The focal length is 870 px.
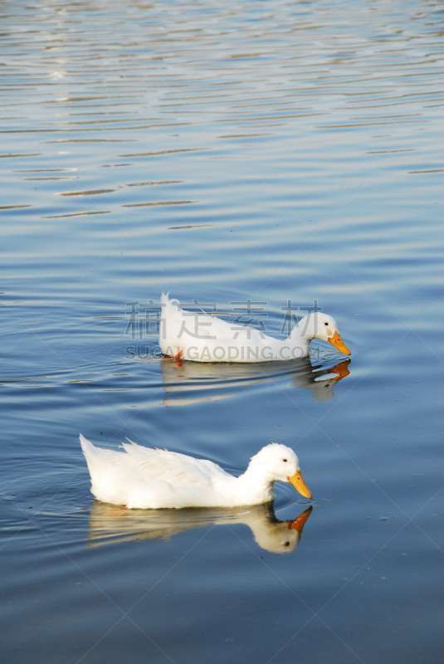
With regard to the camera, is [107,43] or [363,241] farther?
[107,43]

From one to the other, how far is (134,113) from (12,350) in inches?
496

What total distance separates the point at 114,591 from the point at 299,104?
17883mm

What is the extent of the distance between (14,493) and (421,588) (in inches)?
117

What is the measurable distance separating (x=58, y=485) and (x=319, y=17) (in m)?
34.3

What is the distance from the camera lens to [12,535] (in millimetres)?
5840

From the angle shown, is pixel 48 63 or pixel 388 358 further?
pixel 48 63

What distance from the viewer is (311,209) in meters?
14.1

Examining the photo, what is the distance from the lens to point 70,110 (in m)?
21.4

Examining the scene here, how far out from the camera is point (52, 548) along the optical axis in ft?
18.8

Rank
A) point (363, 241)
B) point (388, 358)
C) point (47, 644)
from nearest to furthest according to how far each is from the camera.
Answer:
point (47, 644), point (388, 358), point (363, 241)

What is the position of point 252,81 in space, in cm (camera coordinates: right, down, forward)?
(84, -685, 2369)

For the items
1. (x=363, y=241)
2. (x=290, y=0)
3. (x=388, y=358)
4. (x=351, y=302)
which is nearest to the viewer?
(x=388, y=358)

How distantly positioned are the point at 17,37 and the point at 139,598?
105ft

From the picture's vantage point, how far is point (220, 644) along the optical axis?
485 cm

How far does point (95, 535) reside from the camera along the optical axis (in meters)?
5.90

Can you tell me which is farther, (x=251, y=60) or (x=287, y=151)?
(x=251, y=60)

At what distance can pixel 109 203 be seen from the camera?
14711 millimetres

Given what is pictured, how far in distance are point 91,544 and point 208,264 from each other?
685 centimetres

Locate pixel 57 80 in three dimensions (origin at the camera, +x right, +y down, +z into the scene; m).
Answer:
(-4.66, -7.12, 24.56)

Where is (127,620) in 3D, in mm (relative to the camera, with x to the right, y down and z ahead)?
(-553, 1687, 5062)

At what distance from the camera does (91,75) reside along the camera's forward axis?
1021 inches

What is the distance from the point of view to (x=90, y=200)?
15.0m
